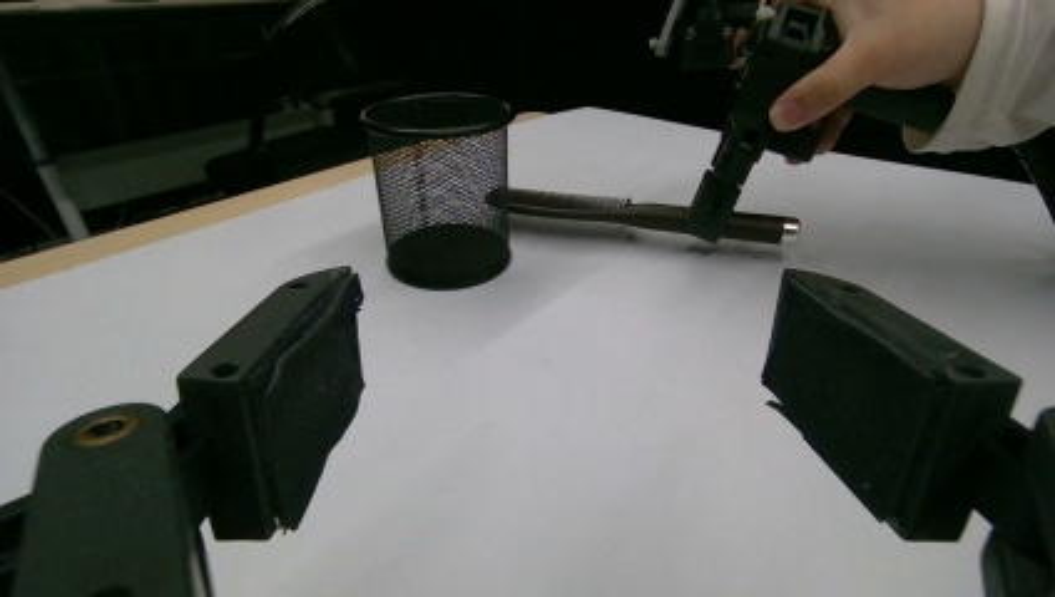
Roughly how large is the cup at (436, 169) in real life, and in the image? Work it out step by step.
Real span ≈ 12.7 cm
Edges: (436, 93), (436, 287)
Span in pixels = 287 − 93 = 194 px
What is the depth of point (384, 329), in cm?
30.2
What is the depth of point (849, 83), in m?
0.277
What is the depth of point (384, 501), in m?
0.208
